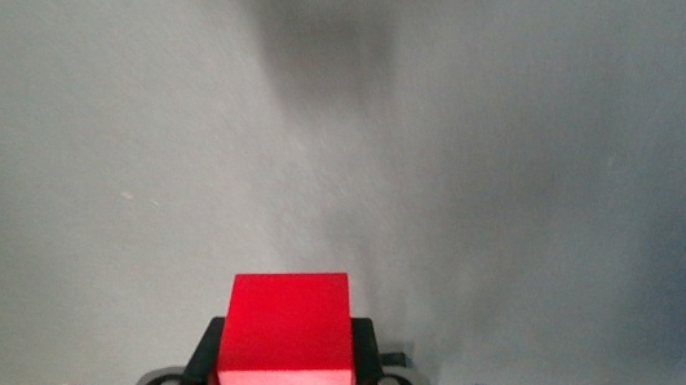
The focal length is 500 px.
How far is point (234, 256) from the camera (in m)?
0.262
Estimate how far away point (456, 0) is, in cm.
18.7
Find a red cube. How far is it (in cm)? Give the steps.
Position in the image: (286, 357)
Endpoints: (217, 358), (353, 358)
Apparent size = 353 − 217 = 136 px
True size ≈ 3.5 cm
Depth = focal length × true size ÷ apparent size = 500 × 3.5 ÷ 136 = 12.9 cm
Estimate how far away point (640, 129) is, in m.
0.221
